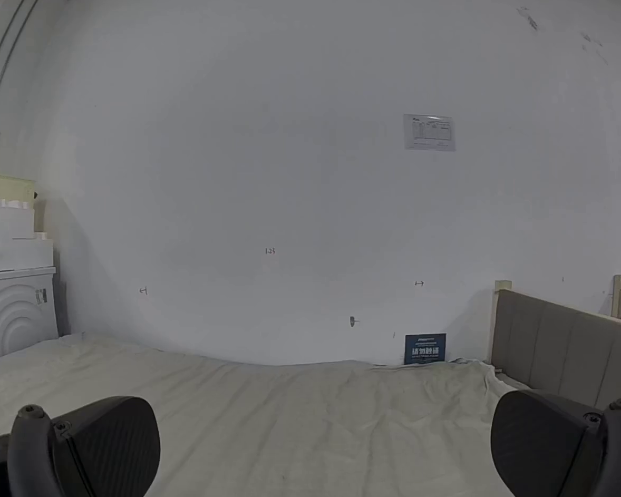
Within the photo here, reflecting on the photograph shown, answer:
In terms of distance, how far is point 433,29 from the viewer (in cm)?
113.6

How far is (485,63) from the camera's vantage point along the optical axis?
1.106 metres

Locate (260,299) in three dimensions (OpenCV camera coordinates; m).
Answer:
(-0.212, 0.213, 1.232)

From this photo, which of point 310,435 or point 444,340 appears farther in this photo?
point 444,340

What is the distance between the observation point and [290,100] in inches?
48.12

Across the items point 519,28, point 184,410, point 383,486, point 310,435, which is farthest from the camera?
point 519,28

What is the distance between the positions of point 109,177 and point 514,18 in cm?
238.1

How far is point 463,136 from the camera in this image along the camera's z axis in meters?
1.131

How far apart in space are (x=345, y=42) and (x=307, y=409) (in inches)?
59.03

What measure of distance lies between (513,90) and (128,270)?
207.5 centimetres

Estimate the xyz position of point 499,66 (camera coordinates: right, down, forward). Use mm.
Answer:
(914, -904, 1096)

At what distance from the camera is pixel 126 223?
131.8cm

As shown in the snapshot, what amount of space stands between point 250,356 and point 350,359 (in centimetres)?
43.0

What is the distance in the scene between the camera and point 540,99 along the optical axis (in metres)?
1.070

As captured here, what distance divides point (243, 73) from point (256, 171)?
511 mm

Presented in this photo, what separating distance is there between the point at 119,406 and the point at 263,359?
1247mm

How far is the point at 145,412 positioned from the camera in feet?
0.253

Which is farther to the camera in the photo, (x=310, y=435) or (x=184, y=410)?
(x=184, y=410)

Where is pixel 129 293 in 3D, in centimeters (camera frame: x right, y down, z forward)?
(-89.9, 22.0, 131.4)

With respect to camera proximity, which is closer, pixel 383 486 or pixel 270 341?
pixel 383 486

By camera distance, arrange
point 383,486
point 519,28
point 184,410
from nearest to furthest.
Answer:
point 383,486 < point 184,410 < point 519,28

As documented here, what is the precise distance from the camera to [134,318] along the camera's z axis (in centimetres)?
131.0

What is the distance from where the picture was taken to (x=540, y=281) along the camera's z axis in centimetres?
108.5
